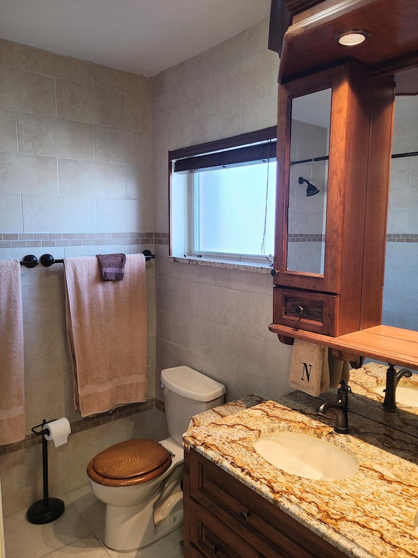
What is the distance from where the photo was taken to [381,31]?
108cm

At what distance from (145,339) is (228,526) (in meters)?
1.37

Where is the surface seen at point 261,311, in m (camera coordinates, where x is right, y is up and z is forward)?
(0.25, -0.15, 1.94)

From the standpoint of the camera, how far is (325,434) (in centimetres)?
139

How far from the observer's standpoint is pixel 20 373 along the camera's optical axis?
6.85 ft

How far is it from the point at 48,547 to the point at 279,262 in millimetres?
1828

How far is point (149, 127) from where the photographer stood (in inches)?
101

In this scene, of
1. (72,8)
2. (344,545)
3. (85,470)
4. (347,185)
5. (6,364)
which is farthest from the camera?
(85,470)

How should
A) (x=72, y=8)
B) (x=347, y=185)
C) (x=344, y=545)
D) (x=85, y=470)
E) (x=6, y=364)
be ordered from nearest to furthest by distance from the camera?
(x=344, y=545) < (x=347, y=185) < (x=72, y=8) < (x=6, y=364) < (x=85, y=470)

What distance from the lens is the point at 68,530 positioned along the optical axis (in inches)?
84.8

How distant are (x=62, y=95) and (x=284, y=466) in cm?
209

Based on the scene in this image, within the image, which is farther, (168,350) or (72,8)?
(168,350)

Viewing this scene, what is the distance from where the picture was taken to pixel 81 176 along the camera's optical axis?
232 cm

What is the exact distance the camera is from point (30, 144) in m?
2.14

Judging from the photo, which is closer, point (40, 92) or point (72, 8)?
point (72, 8)

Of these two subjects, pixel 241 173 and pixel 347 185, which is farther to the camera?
pixel 241 173

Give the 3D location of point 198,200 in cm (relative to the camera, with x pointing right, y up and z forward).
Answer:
(-7, 47, 249)

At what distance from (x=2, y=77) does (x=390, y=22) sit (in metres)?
1.81

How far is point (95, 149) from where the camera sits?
2.36 meters

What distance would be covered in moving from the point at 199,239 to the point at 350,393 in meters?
1.32

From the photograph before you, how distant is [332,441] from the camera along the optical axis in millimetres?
1357

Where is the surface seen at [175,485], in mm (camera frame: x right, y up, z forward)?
(-181, -1108, 2217)

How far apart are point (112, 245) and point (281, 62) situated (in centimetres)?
151
